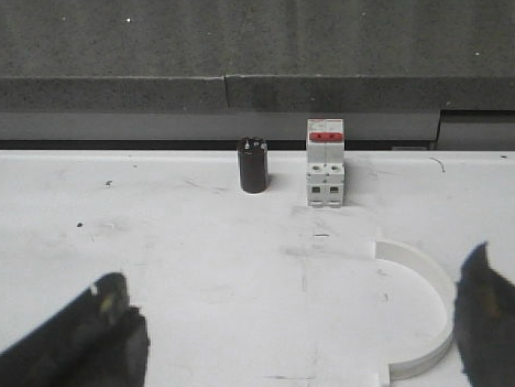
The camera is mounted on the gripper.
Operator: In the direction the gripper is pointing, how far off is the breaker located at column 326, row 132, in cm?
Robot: 38.8 cm
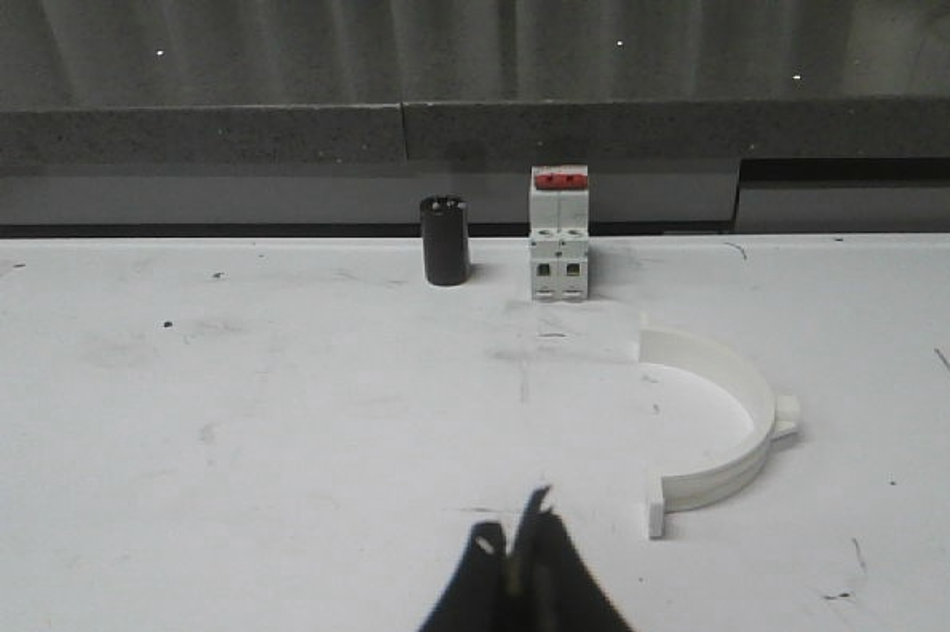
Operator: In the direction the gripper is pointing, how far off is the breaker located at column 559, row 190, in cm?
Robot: 37.4 cm
